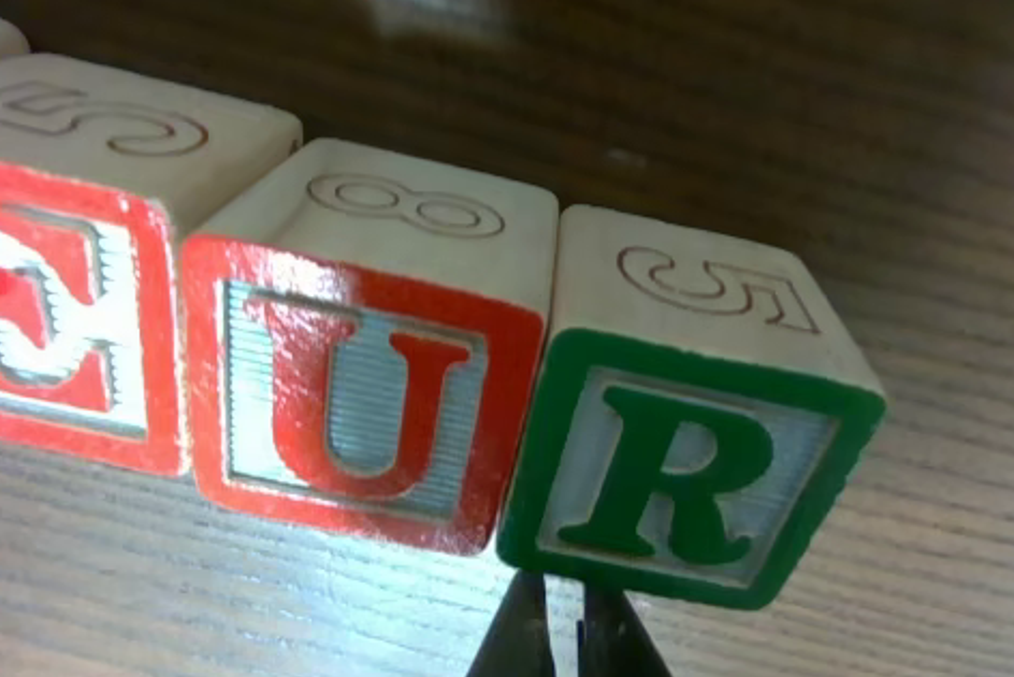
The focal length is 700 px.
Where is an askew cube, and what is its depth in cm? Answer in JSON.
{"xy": [368, 274], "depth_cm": 5.6}
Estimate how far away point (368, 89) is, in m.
0.077
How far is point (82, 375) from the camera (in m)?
0.061
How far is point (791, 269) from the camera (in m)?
0.078
